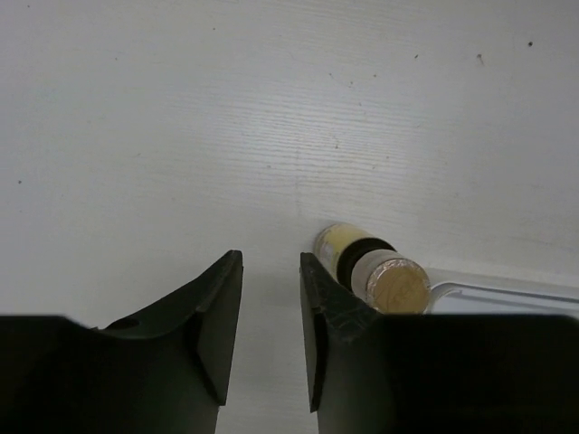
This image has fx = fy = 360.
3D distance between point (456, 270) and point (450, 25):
20 cm
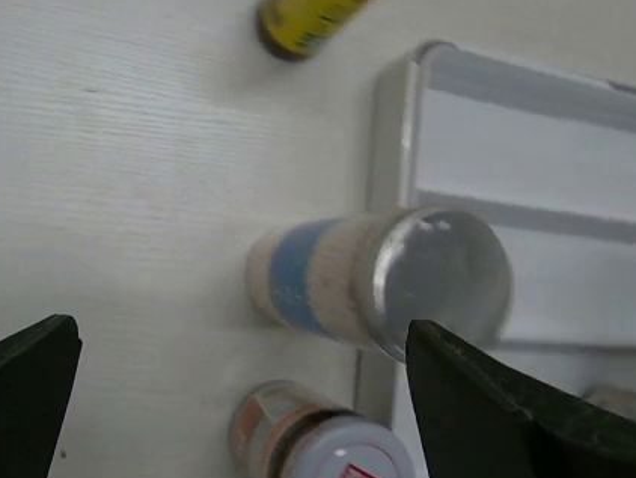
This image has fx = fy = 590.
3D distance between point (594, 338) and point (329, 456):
27 cm
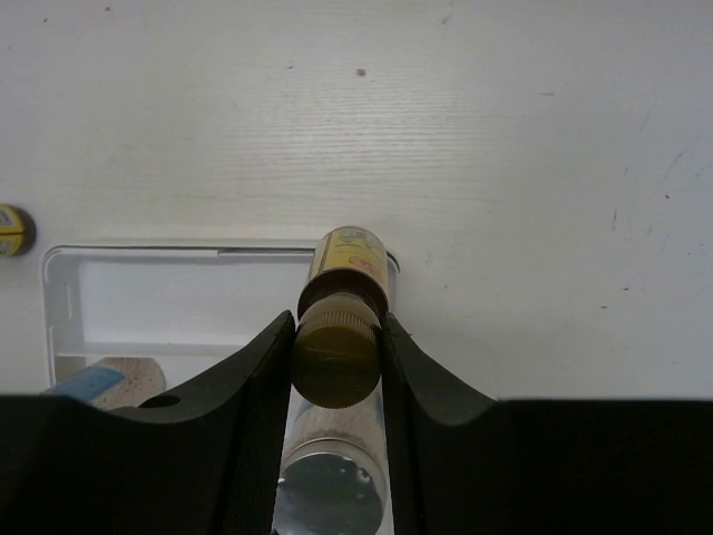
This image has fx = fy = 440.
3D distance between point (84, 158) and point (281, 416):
34 cm
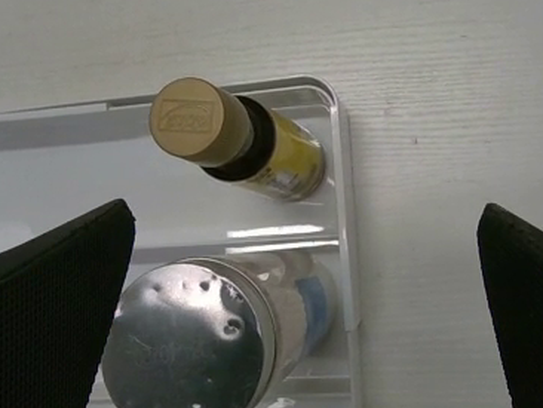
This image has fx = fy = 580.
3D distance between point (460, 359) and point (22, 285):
27 cm
